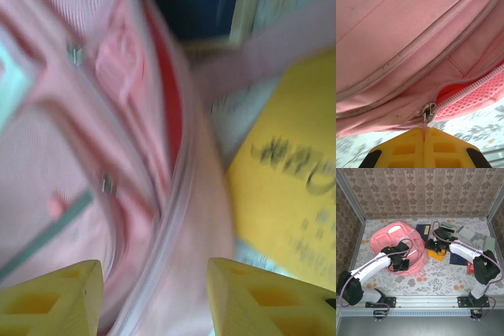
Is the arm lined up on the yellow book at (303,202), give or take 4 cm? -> no
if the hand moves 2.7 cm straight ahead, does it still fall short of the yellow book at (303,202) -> yes
